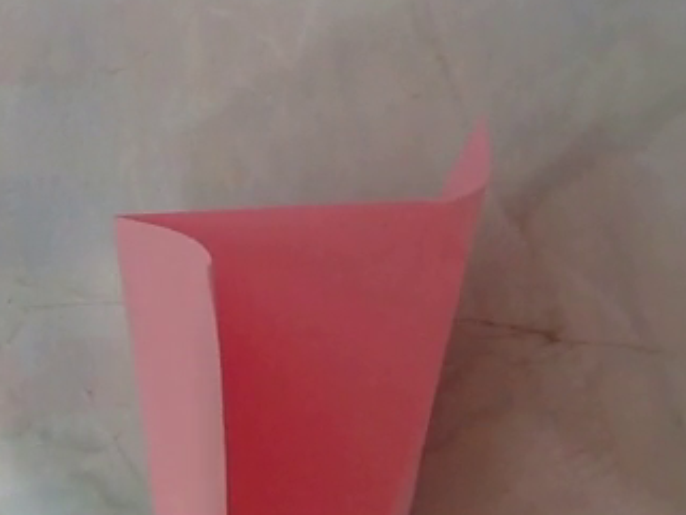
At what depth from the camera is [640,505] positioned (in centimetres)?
11.0

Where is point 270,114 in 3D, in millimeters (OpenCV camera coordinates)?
(-13, -26, 152)

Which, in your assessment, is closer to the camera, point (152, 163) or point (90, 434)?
point (152, 163)

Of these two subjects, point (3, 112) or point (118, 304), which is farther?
point (3, 112)

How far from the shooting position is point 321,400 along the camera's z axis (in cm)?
13.1

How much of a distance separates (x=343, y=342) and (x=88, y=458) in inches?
4.44

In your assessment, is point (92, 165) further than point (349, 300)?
Yes

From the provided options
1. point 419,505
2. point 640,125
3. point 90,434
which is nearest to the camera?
point 640,125

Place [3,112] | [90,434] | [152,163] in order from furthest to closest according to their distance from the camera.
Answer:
[3,112], [90,434], [152,163]

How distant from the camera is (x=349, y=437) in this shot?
0.131 m

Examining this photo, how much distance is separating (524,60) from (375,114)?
0.026 metres

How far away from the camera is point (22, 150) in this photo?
0.733 ft

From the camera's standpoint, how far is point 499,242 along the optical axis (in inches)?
4.80

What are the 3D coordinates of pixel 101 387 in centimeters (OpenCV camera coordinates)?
(-6.0, 3.3, 20.3)

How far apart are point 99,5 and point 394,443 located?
0.403 feet

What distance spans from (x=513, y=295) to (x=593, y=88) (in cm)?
2.9

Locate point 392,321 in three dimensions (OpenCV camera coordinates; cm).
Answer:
(0.7, 0.9, 12.5)

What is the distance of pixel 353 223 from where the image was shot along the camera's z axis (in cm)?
12.3

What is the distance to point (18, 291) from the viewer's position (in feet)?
0.761

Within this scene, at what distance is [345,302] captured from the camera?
0.126 meters

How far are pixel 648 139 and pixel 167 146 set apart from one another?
100mm

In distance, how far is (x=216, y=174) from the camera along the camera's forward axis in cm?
16.4

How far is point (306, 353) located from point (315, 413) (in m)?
0.010
